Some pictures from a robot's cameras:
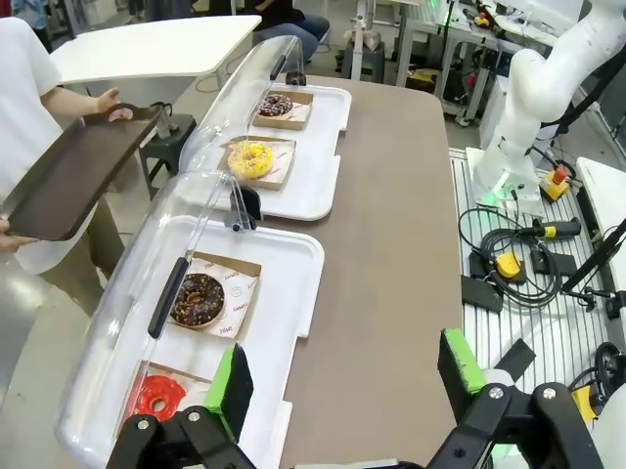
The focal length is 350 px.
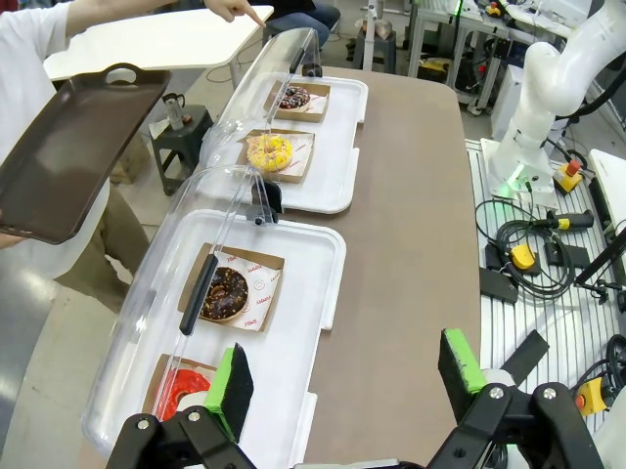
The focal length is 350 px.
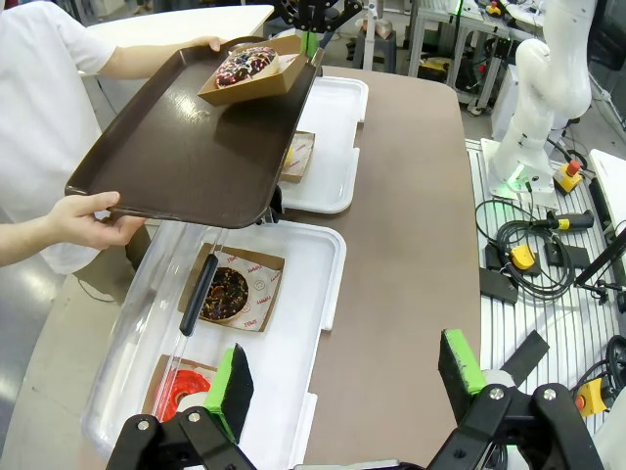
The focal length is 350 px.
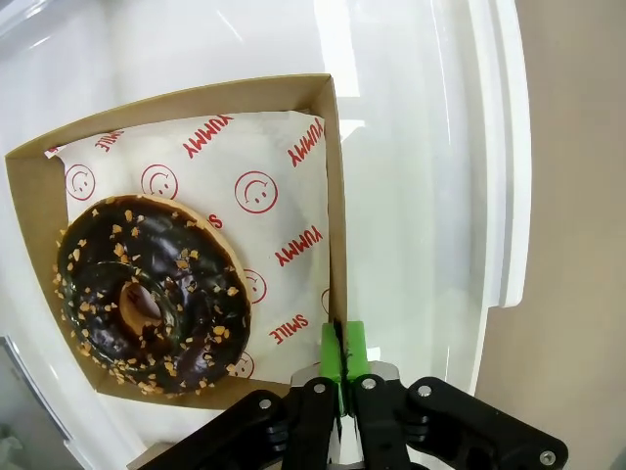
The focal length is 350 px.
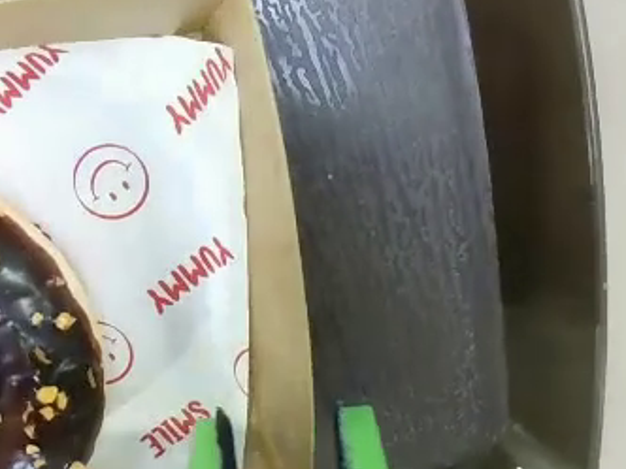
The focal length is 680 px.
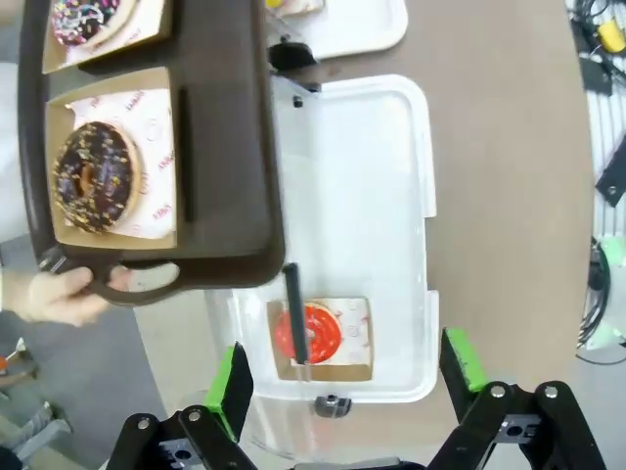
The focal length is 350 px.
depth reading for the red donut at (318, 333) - 48.0cm.
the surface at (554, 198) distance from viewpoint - 40.3cm.
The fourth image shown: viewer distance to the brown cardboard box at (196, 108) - 12.8cm.
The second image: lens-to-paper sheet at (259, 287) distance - 57.1cm.
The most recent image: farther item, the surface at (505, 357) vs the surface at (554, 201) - The surface at (505, 357).
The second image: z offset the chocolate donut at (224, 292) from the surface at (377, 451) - 10.7cm.
